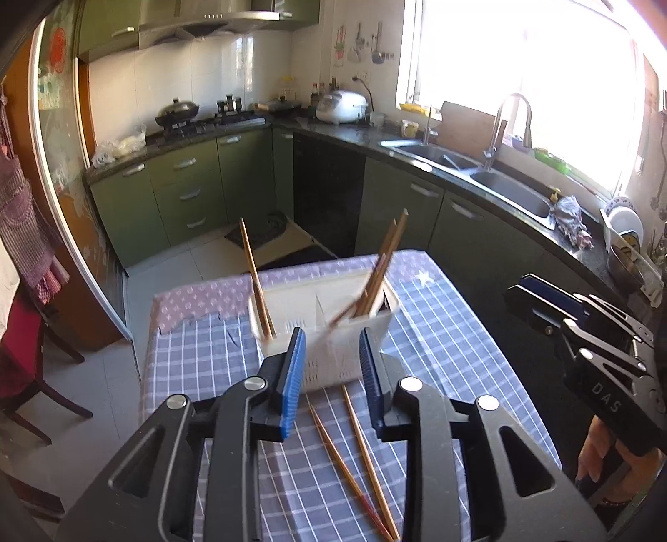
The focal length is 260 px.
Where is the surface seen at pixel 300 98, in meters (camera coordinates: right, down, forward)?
(-0.255, -1.460, 1.780)

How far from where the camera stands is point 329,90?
1571 mm

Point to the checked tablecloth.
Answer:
[442,355]

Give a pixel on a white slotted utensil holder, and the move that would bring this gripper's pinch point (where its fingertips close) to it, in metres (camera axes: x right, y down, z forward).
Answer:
(323, 329), offset (-0.006, 0.016, 0.093)

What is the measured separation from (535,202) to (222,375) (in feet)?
4.09

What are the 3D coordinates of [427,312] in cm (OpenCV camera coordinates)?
(17.7, 7.2, 44.4)

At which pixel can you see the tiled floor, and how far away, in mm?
[217,259], 1623 mm

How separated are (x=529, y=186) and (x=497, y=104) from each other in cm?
49.1

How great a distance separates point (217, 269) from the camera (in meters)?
1.55

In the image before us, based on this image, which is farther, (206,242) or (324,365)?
(206,242)

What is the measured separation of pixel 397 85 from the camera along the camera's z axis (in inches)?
49.19

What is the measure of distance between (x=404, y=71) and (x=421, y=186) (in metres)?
0.99

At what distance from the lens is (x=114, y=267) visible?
120.6cm

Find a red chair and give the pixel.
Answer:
(21, 367)

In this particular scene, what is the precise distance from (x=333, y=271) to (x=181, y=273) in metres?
1.40

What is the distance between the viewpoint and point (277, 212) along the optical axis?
1.99 metres

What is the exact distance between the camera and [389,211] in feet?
3.50

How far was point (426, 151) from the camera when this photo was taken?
114.8 cm

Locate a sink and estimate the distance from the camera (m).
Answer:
(492,184), 0.956 m

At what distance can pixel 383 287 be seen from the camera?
0.873ft

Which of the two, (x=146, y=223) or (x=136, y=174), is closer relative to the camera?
(x=136, y=174)

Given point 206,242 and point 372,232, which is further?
point 206,242
